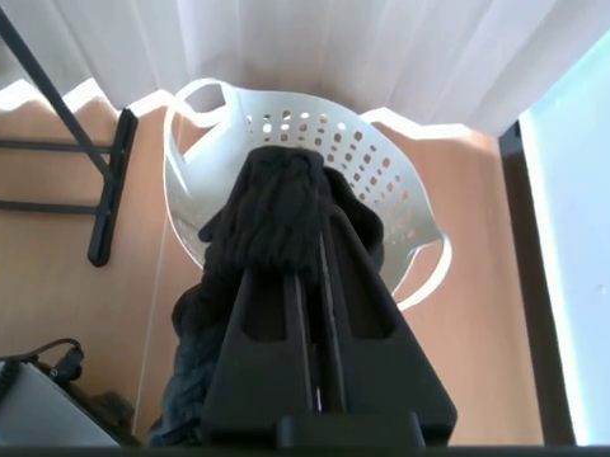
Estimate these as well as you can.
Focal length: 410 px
Prompt: camera to the spot at pixel (127, 251) distance pls
Use cm. Roughly is fine.
Response: 92 centimetres

Prompt: What's the distance from my viewpoint to the spot at pixel (238, 155)? Use cm. Roughly is fine.
Response: 81 centimetres

Prompt: Can you tell how much farther the camera is from the spot at pixel (535, 260) than from the spot at pixel (596, 359)? Use cm. Roughly is fine.
Response: 18 centimetres

Prompt: How far from the camera would you say the spot at pixel (134, 304) is? Use cm. Roughly is fine.
Response: 88 centimetres

Prompt: What depth does the camera see the spot at pixel (403, 31) at? Use cm. Roughly is fine.
Response: 83 centimetres

Prompt: How far does the camera sit from the spot at pixel (113, 359)? Use cm. Roughly is fine.
Response: 83 centimetres

Prompt: Roughly how far is the spot at pixel (403, 31) from the spot at pixel (238, 155) in the actual scene? Use cm. Roughly is fine.
Response: 41 centimetres

